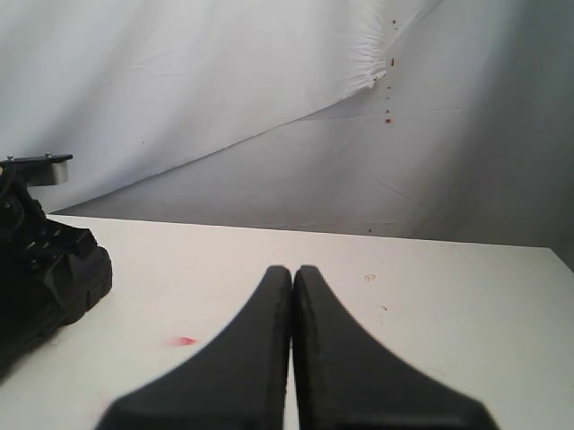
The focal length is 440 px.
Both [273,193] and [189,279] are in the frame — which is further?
[273,193]

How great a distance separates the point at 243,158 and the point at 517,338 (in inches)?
24.45

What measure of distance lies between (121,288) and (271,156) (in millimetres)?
466

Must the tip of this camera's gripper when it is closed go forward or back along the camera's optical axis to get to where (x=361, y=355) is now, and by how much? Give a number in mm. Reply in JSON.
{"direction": "back", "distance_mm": 47}

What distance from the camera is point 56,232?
44.8cm

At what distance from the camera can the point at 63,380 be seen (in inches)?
16.01

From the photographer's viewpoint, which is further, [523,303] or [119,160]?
[119,160]

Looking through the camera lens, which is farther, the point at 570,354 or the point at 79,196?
the point at 79,196

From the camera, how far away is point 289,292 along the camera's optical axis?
0.326ft

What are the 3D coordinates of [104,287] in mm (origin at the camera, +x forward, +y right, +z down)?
(523, -213, 106)

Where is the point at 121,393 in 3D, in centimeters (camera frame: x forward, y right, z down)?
(39.5, -14.5, 17.4)

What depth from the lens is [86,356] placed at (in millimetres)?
436

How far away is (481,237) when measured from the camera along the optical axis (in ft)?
3.132

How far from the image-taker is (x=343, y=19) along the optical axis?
800mm

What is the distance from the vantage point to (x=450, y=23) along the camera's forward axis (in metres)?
0.800

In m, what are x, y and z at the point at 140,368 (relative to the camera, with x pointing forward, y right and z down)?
(0.423, -0.138, 0.163)

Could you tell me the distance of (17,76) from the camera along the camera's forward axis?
913mm

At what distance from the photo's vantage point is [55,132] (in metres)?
0.950

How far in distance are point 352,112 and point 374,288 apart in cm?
43.0

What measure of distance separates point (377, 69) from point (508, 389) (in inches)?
23.36

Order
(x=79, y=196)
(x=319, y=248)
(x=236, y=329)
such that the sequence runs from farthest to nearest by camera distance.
(x=79, y=196) → (x=319, y=248) → (x=236, y=329)

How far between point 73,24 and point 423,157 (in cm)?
74.0

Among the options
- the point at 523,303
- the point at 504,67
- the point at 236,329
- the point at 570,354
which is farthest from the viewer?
the point at 504,67

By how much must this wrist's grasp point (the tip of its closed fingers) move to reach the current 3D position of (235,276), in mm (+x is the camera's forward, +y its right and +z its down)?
(461, -68, 70)

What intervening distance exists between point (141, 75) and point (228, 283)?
0.534m

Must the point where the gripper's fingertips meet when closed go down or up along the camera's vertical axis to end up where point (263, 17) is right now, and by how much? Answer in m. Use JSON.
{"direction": "up", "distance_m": 0.369}

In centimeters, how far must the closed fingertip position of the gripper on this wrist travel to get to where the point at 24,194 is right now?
38.5
